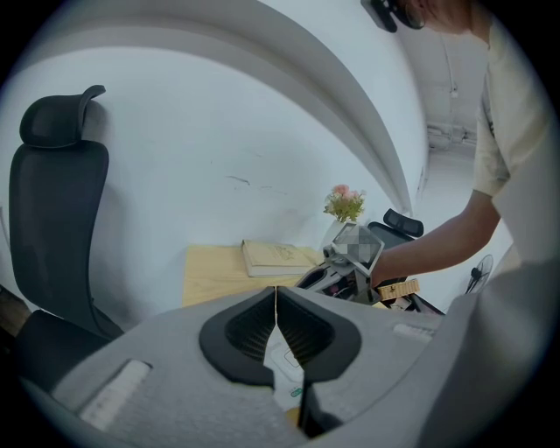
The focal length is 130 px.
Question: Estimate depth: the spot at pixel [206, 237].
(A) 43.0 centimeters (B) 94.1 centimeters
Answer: A

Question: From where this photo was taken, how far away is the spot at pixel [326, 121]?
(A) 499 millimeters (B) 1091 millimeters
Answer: A

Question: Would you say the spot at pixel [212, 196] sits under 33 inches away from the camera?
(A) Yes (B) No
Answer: A

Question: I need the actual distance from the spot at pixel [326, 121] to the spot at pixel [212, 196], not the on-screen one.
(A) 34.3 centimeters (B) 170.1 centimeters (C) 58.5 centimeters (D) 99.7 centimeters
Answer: C

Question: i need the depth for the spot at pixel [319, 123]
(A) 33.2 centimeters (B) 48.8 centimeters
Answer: B

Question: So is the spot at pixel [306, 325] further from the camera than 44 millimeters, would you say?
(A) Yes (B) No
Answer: A

